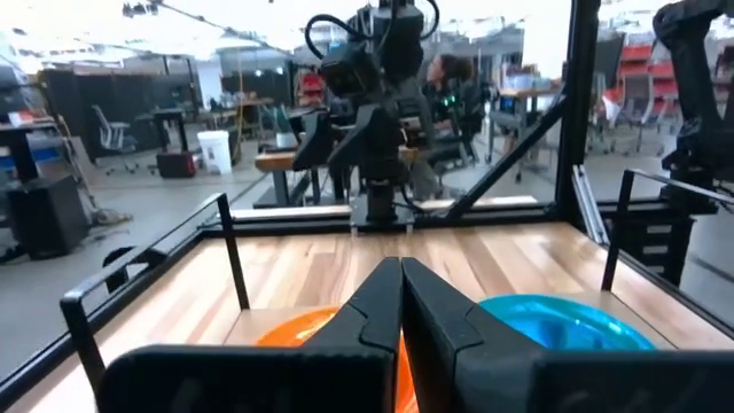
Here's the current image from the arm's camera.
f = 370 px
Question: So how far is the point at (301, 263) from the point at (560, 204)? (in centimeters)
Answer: roughly 52.0 cm

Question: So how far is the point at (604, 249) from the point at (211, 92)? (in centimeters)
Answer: roughly 481.7 cm

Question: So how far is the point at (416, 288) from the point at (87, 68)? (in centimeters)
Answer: roughly 572.6 cm

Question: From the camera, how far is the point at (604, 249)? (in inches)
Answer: roughly 24.7 in

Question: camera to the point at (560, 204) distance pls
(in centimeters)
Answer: roughly 74.2 cm

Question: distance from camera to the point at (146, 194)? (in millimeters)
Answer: roughly 4740 mm

